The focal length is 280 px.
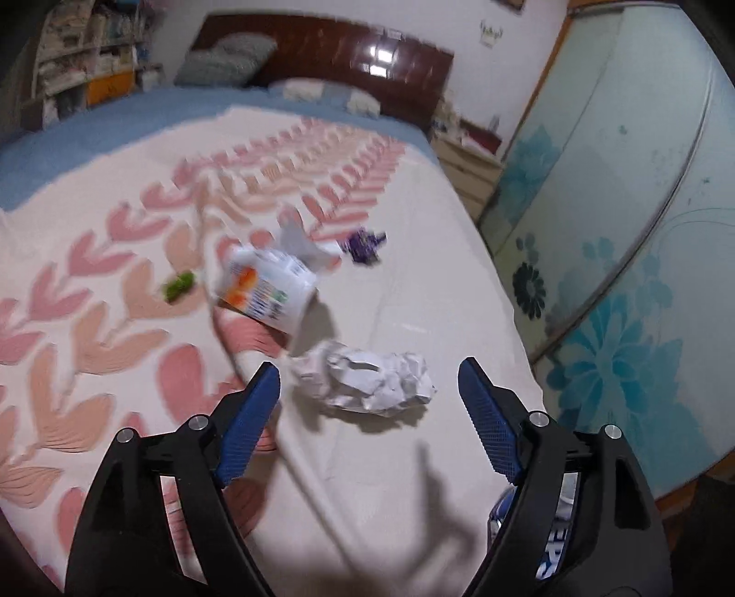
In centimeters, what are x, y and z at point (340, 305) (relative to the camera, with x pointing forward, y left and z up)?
(24.5, 2.3, -0.8)

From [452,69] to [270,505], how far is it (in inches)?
84.61

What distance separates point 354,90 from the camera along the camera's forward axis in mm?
1302

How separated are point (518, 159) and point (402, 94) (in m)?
0.86

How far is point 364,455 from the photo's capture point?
0.14 metres

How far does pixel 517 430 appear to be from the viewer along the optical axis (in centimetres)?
6.7

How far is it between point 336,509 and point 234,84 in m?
1.85

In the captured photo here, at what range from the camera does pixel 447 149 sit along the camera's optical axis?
1463 millimetres

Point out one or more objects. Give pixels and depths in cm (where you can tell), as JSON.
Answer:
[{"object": "headboard", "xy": [349, 51]}, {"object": "green scrap", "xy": [178, 286], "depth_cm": 20.5}, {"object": "purple wrapper", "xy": [365, 244], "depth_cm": 30.0}, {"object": "crumpled white paper ball", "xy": [368, 384], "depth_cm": 14.2}, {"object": "white cup", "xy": [267, 292], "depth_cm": 16.2}, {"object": "glass sliding door", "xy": [643, 230]}]

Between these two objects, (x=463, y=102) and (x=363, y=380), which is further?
(x=463, y=102)

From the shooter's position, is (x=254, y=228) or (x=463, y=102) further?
(x=463, y=102)

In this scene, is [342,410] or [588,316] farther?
[588,316]

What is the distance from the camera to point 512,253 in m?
1.38

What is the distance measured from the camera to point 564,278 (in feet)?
3.12

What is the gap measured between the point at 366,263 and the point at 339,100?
1.38 metres

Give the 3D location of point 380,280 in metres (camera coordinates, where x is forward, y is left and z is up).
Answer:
(0.288, -0.013, 0.015)

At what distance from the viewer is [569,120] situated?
3.291ft

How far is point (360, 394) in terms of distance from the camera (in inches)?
5.58
